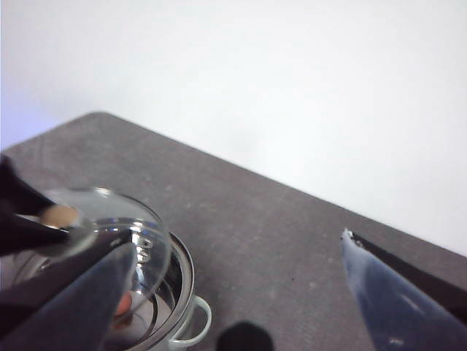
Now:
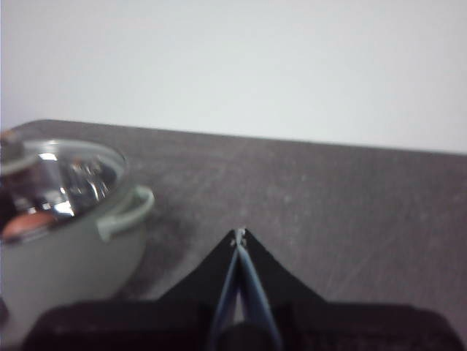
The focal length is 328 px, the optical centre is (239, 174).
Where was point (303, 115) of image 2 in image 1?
[345, 185]
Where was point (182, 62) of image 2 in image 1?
[244, 107]
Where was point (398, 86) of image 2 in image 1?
[441, 192]
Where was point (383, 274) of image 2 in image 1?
out of view
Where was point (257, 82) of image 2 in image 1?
[310, 146]
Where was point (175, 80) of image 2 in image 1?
[234, 120]
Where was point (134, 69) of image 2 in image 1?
[198, 98]
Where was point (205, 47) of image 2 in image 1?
[270, 102]
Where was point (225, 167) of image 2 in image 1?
[263, 225]
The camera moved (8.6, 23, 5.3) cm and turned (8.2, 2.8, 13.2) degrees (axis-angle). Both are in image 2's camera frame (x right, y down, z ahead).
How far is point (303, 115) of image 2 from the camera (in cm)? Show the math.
Match in image 1: (345, 185)
Lens distortion: small
With the camera's turn undone = (345, 185) rotated by (-8.2, -2.8, -13.2) degrees = (334, 209)
Parallax in y = 209 - 115 = 94 px
Pixels from centre = 209 - 174 = 35 px
Depth = (focal length × move down - pixels from centre × move ahead) / parallax = (328 × 23 - 35 × 5.3) / 94 = (7544 - 185.5) / 94 = 7358.5 / 94 = 78.3 cm
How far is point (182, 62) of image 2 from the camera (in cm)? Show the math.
Match in image 1: (244, 107)
Lens distortion: small
With the camera's turn undone = (244, 107) rotated by (-8.2, -2.8, -13.2) degrees = (218, 157)
Parallax in y = 157 - 62 = 95 px
Pixels from centre = 157 - 174 = -17 px
Depth = (focal length × move down - pixels from centre × move ahead) / parallax = (328 × 23 - (-17) × 5.3) / 95 = (7544 - (-90.1)) / 95 = 7634.1 / 95 = 80.4 cm
